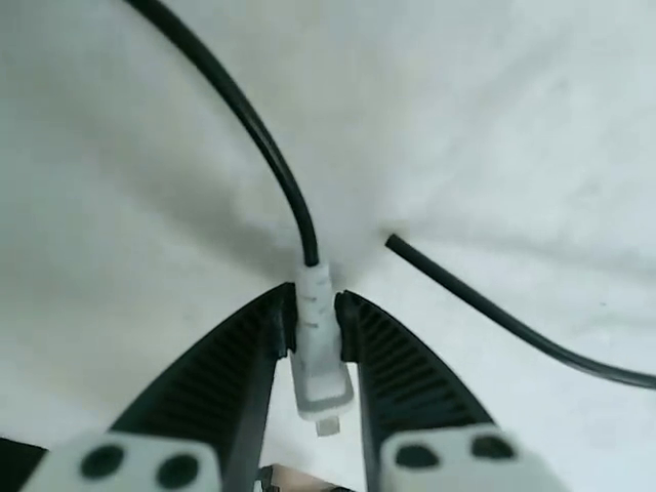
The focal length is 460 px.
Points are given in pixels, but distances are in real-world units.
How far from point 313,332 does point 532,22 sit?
3.21 inches

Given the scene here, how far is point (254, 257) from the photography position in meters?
0.117

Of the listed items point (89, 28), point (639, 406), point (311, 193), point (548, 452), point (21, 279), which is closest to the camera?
point (89, 28)

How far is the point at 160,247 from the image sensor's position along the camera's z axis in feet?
0.384

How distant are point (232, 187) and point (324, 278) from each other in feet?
0.103

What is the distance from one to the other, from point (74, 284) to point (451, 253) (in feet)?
0.337

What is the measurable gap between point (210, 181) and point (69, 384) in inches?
4.49

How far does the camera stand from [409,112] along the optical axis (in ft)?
0.291

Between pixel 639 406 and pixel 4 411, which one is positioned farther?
pixel 4 411

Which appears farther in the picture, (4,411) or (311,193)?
(4,411)

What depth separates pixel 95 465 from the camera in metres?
0.072

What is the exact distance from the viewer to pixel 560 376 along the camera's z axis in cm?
14.3

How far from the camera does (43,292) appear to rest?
0.133m

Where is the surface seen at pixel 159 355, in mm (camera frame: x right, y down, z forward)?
(-57, 35, 150)

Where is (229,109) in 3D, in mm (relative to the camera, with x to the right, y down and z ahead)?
(-21, -27, 91)

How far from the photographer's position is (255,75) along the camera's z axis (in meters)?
0.086

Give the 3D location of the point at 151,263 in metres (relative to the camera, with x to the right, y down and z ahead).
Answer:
(-0.049, 0.005, 0.121)

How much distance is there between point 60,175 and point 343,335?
0.250ft

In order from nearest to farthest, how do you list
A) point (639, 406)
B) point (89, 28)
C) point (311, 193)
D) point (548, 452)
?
point (89, 28), point (311, 193), point (639, 406), point (548, 452)

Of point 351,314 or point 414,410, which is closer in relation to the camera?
point 414,410

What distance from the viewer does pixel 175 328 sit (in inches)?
5.49

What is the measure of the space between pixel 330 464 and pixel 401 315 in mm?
103

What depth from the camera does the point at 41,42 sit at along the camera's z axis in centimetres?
8.4
